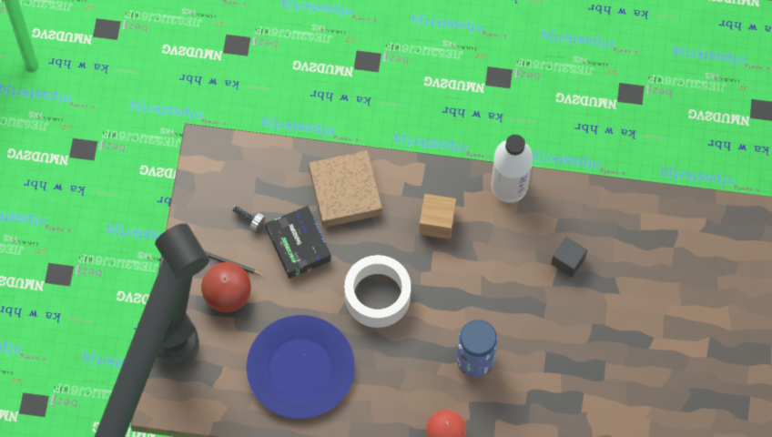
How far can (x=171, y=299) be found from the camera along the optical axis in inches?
134.61

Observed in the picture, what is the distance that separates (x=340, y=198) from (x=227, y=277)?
230 millimetres

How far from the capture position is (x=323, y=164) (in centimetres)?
382.3

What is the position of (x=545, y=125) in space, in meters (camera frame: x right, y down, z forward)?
(0.321, -0.187, 4.835)

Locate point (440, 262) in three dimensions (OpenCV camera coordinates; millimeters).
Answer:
(85, 70, 3796)

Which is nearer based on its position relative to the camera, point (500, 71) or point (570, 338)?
point (570, 338)

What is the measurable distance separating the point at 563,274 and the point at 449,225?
19.8 centimetres

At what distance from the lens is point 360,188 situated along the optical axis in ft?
12.495

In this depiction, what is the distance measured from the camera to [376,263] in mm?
3745

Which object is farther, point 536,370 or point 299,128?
point 299,128

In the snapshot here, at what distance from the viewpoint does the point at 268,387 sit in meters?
3.711

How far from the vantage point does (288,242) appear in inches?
148.69

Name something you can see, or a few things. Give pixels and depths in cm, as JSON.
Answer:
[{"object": "bolt", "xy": [249, 218], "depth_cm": 380.1}, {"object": "block", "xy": [569, 257], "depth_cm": 375.8}]

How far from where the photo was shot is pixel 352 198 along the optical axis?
380.3 centimetres

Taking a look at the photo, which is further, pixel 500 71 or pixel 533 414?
pixel 500 71

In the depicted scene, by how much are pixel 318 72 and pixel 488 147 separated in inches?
14.95

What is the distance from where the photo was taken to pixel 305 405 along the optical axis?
12.138ft

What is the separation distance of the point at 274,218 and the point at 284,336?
200 millimetres
